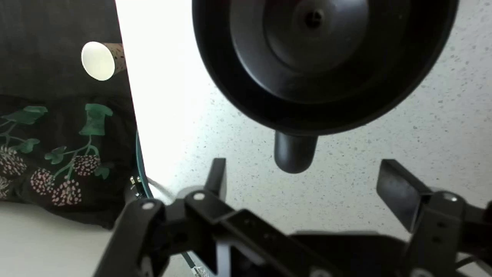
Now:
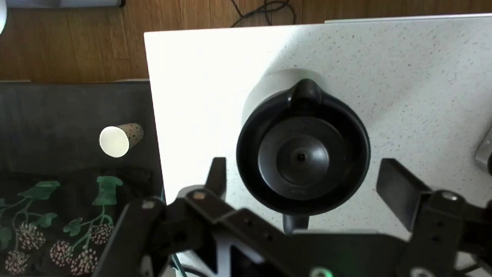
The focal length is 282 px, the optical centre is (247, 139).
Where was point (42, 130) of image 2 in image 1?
[25, 47]
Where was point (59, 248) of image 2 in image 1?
[40, 176]
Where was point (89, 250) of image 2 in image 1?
[71, 181]
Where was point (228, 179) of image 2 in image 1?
[215, 99]
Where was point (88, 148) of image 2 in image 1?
[76, 71]
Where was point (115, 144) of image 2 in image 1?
[100, 65]
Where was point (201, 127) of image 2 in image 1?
[180, 21]
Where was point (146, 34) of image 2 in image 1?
out of view
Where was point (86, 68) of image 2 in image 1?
out of view
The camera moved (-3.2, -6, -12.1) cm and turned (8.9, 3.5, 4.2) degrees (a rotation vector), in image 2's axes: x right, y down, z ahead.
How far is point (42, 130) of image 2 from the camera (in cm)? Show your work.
Match in image 1: (25, 47)
Lens distortion: small
Without the rotation = (25, 47) rotated by (-8.9, -3.5, -4.2) degrees = (-1, 107)
Disparity in x = -1 - 42 = -43 px
Pixels from centre = -1 - 247 = -248 px
Depth = (focal length * move right - pixels from centre * move ahead) / disparity = (282 * (-3.2) - (-248) * (-12.1)) / (-43) = (-902.4 - 3000.8) / (-43) = -3903.2 / (-43) = 90.8 cm
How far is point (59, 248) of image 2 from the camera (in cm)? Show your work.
Match in image 1: (40, 176)
Lens distortion: small
Without the rotation = (40, 176) rotated by (-8.9, -3.5, -4.2) degrees = (9, 242)
Disparity in x = 9 - 59 = -50 px
Pixels from centre = 9 - 247 = -238 px
Depth = (focal length * move right - pixels from centre * move ahead) / disparity = (282 * (-3.2) - (-238) * (-12.1)) / (-50) = (-902.4 - 2879.8) / (-50) = -3782.2 / (-50) = 75.6 cm
